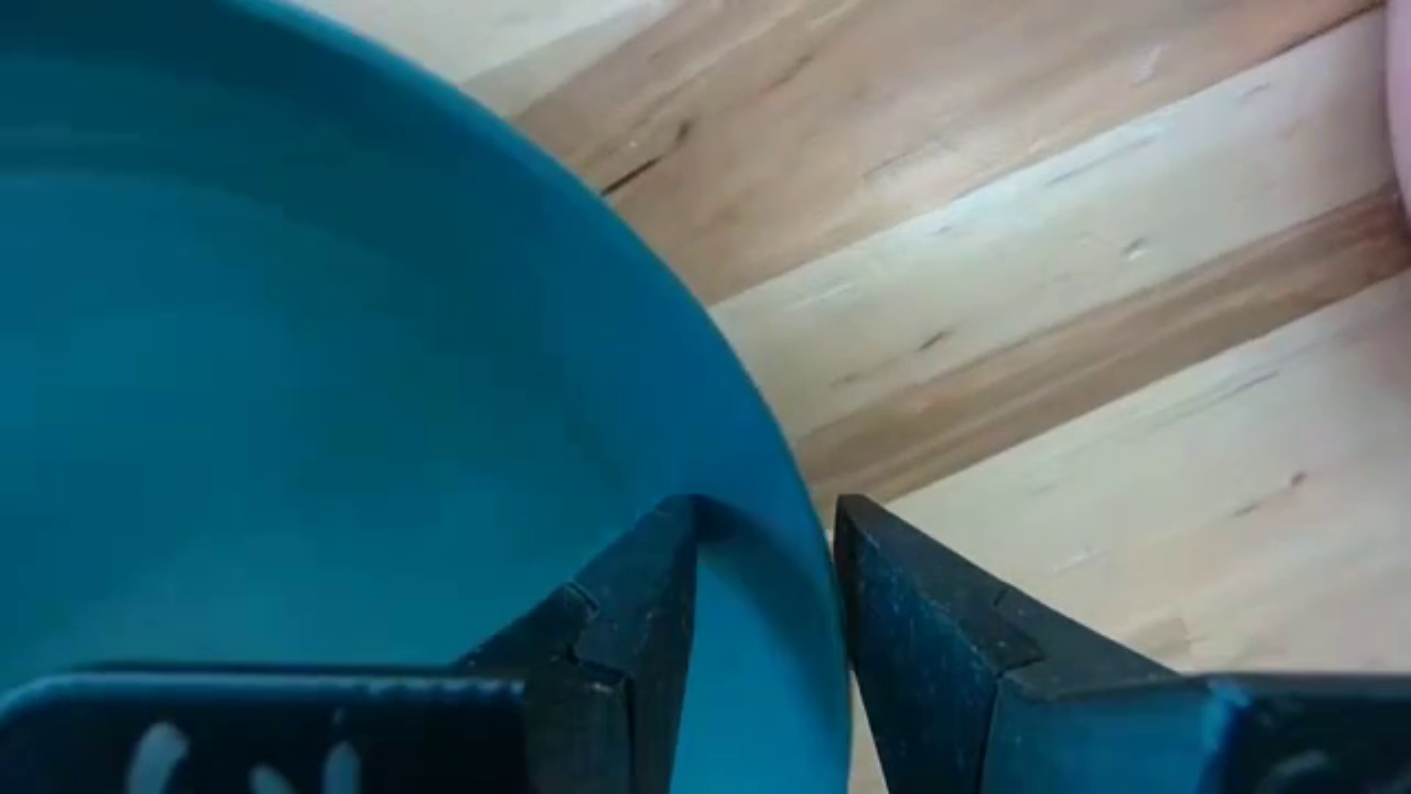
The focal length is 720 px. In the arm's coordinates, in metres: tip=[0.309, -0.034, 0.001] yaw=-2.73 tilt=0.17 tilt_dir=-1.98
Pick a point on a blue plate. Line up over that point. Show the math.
Blue plate: pixel (375, 378)
Going straight down, the gripper lands at: (775, 527)
Error right in the picture ≈ -0.061 m
Error up in the picture ≈ 0.022 m
Picture right, in the arm's axes = (cos(yaw), sin(yaw)) = (cos(-2.73), sin(-2.73)) = (-0.916, -0.400)
Picture up, in the arm's axes = (-sin(yaw), cos(yaw)) = (0.400, -0.916)
Move = error right × picture right + error up × picture up = -0.061 × (-0.916, -0.400) + 0.022 × (0.400, -0.916) = (0.065, 0.004) m
Goal = tip + move = (0.309, -0.034) + (0.065, 0.004) = (0.374, -0.030) m
Distance to move = √(0.065² + 0.004²) = 0.065 m
Lined up before the move (within 0.02 m)? 0.065 ≥ 0.02, so no
